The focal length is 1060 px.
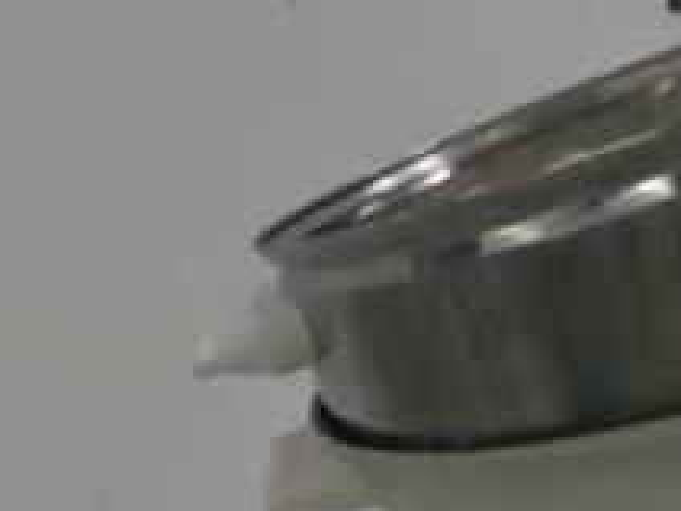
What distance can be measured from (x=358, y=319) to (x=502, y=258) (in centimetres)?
6.5

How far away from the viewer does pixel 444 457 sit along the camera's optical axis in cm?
32.1

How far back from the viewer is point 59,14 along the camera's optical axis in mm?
671

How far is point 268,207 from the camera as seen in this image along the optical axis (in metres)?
0.69

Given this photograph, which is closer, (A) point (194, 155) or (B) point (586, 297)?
(B) point (586, 297)

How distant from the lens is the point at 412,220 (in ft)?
1.00

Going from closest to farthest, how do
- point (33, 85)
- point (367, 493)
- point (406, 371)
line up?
point (406, 371)
point (367, 493)
point (33, 85)

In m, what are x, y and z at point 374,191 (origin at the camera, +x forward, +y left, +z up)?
(0.502, -0.015, 0.029)

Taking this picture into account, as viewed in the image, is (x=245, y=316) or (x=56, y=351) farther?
(x=56, y=351)

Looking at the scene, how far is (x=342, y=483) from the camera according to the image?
0.38m

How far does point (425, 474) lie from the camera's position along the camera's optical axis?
0.33 metres

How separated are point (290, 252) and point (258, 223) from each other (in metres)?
0.34

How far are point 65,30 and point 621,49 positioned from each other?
1.174 feet

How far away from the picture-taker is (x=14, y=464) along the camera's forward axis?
0.68m

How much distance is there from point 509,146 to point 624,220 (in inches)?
10.43

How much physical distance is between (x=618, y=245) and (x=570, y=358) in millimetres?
34

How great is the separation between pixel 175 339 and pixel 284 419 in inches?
3.59

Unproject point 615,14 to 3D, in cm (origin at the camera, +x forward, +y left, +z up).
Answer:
(72.0, -17.6, 15.3)

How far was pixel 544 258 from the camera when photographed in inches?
11.22

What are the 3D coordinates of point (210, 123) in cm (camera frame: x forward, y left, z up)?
(68.7, 8.4, 8.2)

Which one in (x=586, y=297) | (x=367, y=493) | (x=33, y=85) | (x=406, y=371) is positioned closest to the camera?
(x=586, y=297)

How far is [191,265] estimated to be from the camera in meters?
0.69

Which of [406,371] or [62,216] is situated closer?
[406,371]
